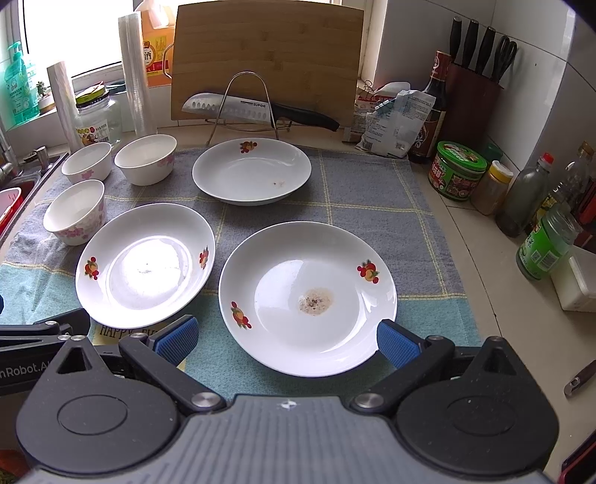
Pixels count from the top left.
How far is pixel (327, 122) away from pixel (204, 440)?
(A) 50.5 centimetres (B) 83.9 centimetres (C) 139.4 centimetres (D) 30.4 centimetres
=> (A)
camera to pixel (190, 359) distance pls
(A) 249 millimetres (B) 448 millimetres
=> (A)
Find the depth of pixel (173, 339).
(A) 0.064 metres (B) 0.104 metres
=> (B)
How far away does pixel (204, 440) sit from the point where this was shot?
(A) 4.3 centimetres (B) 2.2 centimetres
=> (A)
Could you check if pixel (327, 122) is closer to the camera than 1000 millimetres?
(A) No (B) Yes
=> (B)
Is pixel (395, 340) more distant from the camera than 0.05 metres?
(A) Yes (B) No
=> (A)
